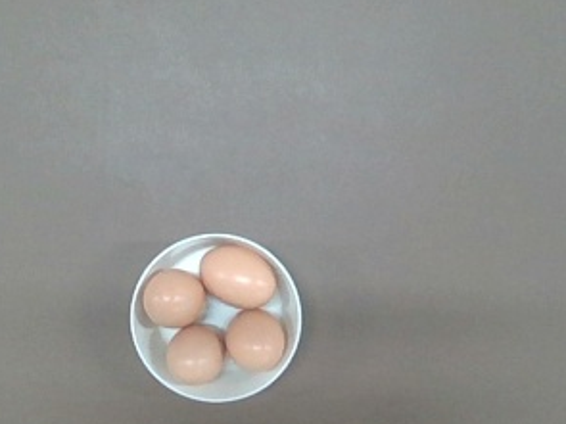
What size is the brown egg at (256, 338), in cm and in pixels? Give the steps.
Physical span ≈ 4.3 cm
Edges: (256, 309), (256, 371)
Apparent span = 371 - 309 = 62 px
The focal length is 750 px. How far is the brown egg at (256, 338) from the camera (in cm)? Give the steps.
Distance = focal length * physical span / apparent span = 750 * 4.3 / 62 = 52.0 cm
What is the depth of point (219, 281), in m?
0.521
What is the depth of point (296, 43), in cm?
54.0
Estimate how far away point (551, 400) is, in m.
0.568
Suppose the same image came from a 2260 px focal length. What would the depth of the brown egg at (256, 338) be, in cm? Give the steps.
Distance = focal length * physical span / apparent span = 2260 * 4.3 / 62 = 156.7 cm
